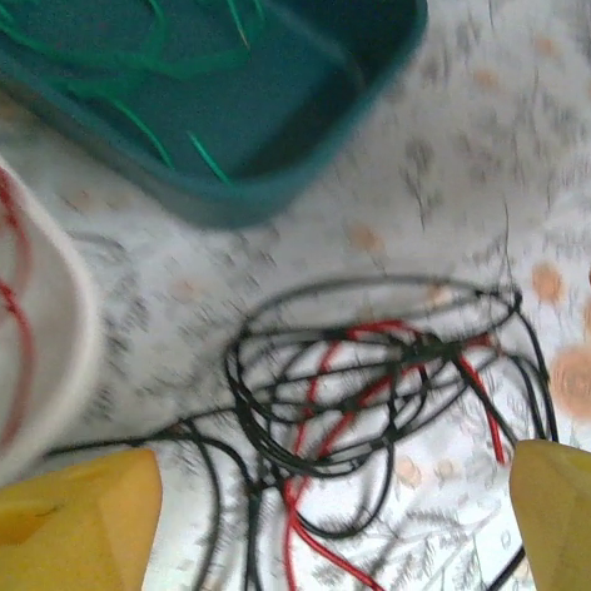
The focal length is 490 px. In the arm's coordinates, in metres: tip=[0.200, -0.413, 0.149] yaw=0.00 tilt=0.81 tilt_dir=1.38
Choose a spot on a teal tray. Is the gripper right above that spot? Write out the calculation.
Teal tray: at (273, 118)
Going straight down, the gripper lands at: (278, 467)
Error right in the image ~ -0.007 m
Error up in the image ~ 0.176 m
Image right, in the arm's axes = (cos(yaw), sin(yaw)) = (cos(0.00), sin(0.00)) = (1.000, 0.000)
Image up, in the arm's axes = (-sin(yaw), cos(yaw)) = (0.000, 1.000)
Move = error right * image right + error up * image up = -0.007 * (1.000, 0.000) + 0.176 * (0.000, 1.000) = (-0.007, 0.176) m
Goal = tip + move = (0.200, -0.413) + (-0.007, 0.176) = (0.193, -0.237) m
Length of the move = sqrt((-0.007)**2 + 0.176**2) = 0.176 m
Lined up (within 0.02 m)? 0.176 >= 0.02, so no
